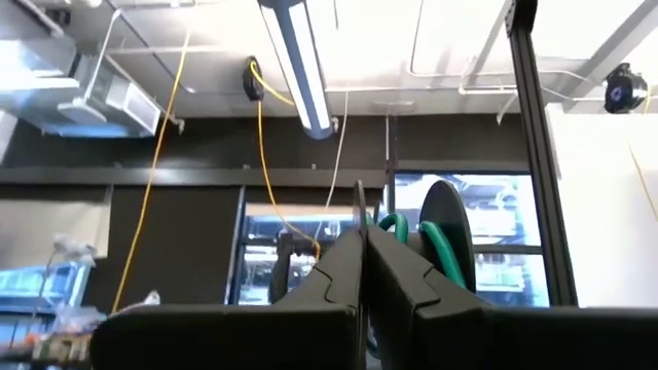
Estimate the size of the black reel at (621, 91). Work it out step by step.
Physical size ≈ 30.9 cm
Opposite edges: (606, 76), (637, 107)
Size in pixels = √((637 - 606)² + (107 - 76)²) = 44 px
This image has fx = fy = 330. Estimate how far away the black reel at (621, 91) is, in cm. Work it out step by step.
Distance = focal length × physical size / size in pixels = 330 × 30.9 / 44 = 231.8 cm
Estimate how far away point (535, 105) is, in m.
0.68
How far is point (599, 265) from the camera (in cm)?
266.5
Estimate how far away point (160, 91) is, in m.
3.41
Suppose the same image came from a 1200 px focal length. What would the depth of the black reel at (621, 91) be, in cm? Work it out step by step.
Distance = focal length × physical size / size in pixels = 1200 × 30.9 / 44 = 842.7 cm
